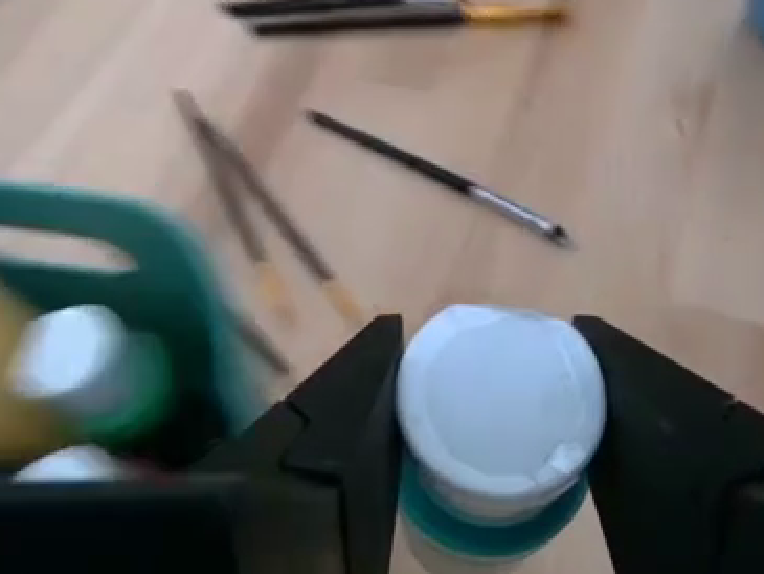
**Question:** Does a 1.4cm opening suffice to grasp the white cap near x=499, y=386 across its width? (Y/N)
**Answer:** N

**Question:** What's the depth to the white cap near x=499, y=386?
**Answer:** Roughly 8.7cm.

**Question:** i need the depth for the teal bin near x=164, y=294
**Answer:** Roughly 22.3cm from the viewpoint.

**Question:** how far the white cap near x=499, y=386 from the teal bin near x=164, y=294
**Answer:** About 16.6cm apart.

